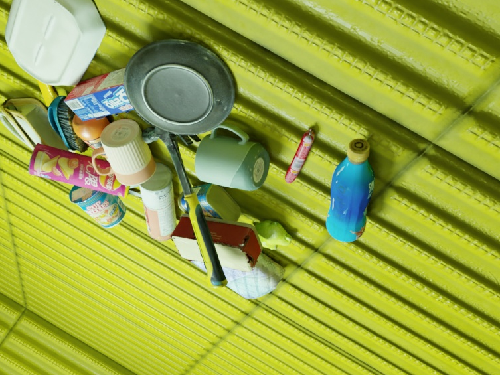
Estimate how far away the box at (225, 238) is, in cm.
119.8
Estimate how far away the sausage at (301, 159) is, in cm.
98.5
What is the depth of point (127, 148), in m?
1.14
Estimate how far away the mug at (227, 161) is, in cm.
102.4
